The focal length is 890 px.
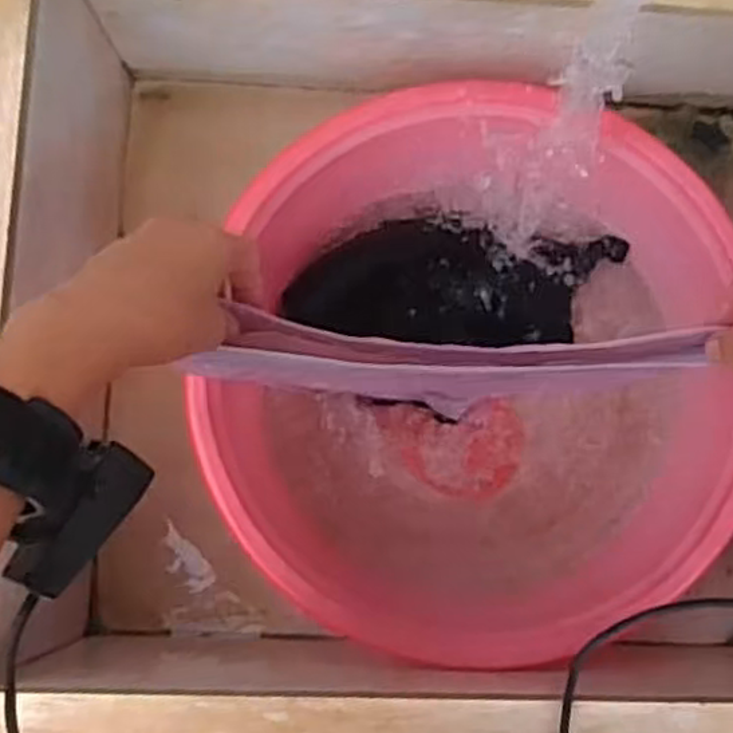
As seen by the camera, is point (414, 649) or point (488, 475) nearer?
point (414, 649)

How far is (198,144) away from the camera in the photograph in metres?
0.78

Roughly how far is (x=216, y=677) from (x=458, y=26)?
19.43 inches

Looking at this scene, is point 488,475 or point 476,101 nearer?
point 476,101

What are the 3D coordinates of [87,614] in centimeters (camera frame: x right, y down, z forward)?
(-20.6, 18.6, 68.8)

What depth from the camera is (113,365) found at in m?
0.40

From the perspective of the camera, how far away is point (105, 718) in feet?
1.64

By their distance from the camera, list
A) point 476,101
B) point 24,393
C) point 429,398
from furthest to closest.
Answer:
point 429,398, point 476,101, point 24,393

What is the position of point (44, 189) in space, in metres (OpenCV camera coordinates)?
(-0.200, -0.111, 0.584)

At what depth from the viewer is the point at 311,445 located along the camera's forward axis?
0.71m

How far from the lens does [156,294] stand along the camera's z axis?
16.30 inches

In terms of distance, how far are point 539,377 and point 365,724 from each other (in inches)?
8.64

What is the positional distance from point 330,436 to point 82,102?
0.982 ft

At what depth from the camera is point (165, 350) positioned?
42.9 centimetres

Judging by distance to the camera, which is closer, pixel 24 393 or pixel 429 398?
pixel 24 393

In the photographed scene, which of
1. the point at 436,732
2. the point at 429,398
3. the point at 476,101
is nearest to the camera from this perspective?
the point at 436,732

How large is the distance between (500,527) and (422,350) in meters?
0.23

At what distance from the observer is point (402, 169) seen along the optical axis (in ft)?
2.34

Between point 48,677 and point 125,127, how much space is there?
0.42 metres

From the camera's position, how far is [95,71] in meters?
0.67

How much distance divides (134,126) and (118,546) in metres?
0.34

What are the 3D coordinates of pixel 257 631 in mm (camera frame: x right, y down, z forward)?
(-84, 212, 723)

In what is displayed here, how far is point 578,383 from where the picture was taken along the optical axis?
52.1cm
